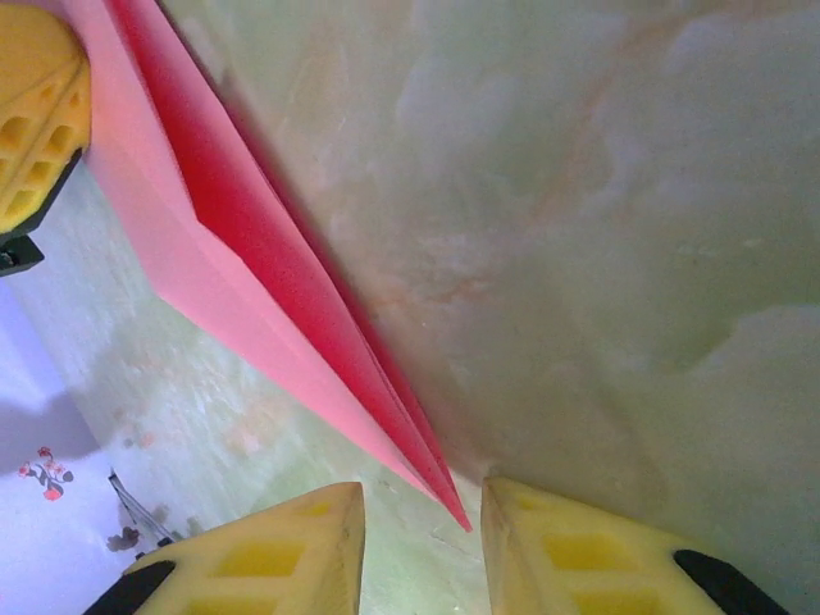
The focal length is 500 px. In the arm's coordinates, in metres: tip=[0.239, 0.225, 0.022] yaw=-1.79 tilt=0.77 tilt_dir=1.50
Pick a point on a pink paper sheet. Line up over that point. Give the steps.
Pink paper sheet: pixel (223, 253)
Going straight down, the gripper lands at: (445, 483)
Offset right in the picture ≈ -0.065 m
Offset up in the picture ≈ 0.032 m
Picture right, in the arm's axes = (cos(yaw), sin(yaw)) = (cos(-1.79), sin(-1.79)) = (-0.217, -0.976)
Picture up, in the arm's axes = (-sin(yaw), cos(yaw)) = (0.976, -0.217)
Move = offset right * picture right + offset up * picture up = -0.065 * (-0.217, -0.976) + 0.032 * (0.976, -0.217) = (0.045, 0.056) m
Goal = tip + move = (0.239, 0.225) + (0.045, 0.056) = (0.284, 0.281) m
Distance to move = sqrt(0.045^2 + 0.056^2) = 0.072 m
Lined up to begin with (within 0.02 m)? 0.072 >= 0.02, so no
